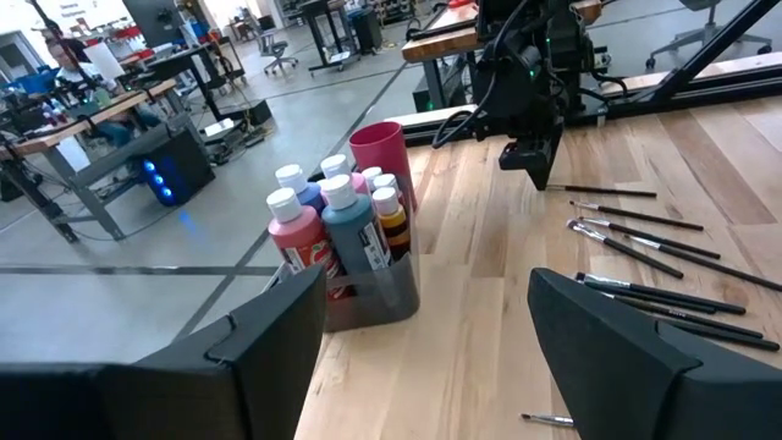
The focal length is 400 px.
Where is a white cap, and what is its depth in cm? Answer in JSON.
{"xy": [284, 203], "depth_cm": 36.4}
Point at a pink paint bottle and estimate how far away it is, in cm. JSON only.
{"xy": [297, 231], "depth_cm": 37.0}
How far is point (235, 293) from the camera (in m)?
2.044
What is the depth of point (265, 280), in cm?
207.2
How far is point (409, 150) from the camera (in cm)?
79.4
